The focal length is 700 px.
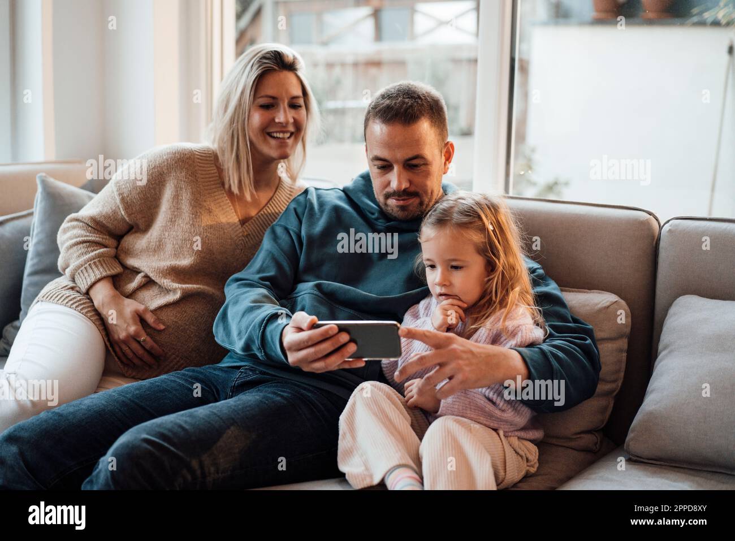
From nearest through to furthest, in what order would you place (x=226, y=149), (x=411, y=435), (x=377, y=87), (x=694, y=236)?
(x=411, y=435)
(x=694, y=236)
(x=226, y=149)
(x=377, y=87)

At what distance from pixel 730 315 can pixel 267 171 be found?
1262 millimetres

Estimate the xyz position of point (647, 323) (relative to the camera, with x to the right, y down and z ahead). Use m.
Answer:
(0.68, 0.13, 1.72)

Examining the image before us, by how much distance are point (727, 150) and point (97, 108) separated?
227 cm

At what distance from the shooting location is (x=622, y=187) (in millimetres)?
2238

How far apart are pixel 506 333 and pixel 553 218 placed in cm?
49

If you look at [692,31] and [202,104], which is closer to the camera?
[692,31]

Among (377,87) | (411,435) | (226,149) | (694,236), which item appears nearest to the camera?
(411,435)

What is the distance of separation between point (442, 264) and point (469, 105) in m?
1.14

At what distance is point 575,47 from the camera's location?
2254mm

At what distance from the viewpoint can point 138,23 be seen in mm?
2676

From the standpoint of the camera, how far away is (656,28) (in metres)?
2.12

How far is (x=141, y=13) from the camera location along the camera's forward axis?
2666 mm

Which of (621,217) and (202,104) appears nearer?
(621,217)

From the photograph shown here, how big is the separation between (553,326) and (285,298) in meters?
0.65

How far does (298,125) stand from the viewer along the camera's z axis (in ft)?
6.68

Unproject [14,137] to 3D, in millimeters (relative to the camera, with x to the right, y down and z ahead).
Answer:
(-1361, -513, 2719)

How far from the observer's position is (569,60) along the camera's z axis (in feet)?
7.45

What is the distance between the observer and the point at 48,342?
1.73 m

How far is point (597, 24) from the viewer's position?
86.9 inches

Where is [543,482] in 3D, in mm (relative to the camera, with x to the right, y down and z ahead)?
(358, 432, 1435)

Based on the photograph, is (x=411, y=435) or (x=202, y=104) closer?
(x=411, y=435)

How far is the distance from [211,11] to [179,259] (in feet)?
4.52
